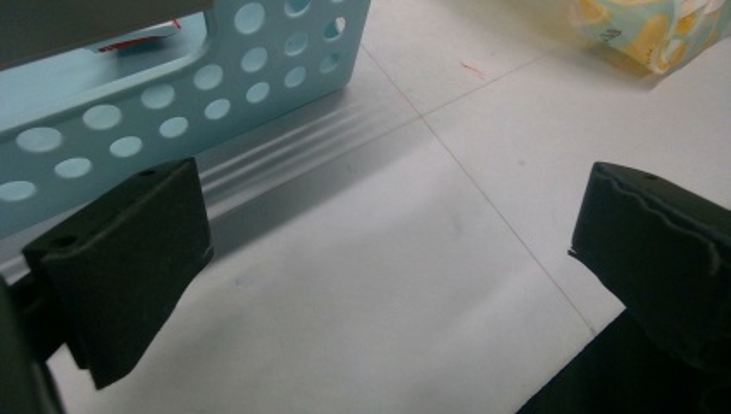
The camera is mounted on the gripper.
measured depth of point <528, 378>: 12.3 cm
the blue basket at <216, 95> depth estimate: 11.8 cm
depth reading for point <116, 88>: 9.3 cm
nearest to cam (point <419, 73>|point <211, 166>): Point <211, 166>
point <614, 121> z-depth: 18.1 cm
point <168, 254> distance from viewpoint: 7.1 cm
